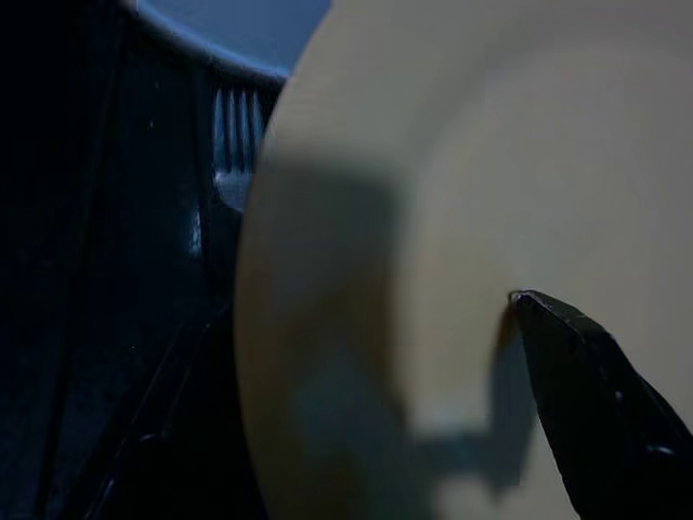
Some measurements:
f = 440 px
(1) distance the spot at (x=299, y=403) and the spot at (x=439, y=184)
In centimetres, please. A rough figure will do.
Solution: Around 6 cm
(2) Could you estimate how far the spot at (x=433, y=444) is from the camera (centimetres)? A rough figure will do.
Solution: Around 10 cm
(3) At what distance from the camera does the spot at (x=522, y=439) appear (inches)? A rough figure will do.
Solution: Around 4 in
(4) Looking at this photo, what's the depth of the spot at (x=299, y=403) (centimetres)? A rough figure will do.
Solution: Around 8 cm
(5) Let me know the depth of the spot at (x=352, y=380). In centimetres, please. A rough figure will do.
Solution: Around 9 cm
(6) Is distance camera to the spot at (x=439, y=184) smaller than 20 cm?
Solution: Yes
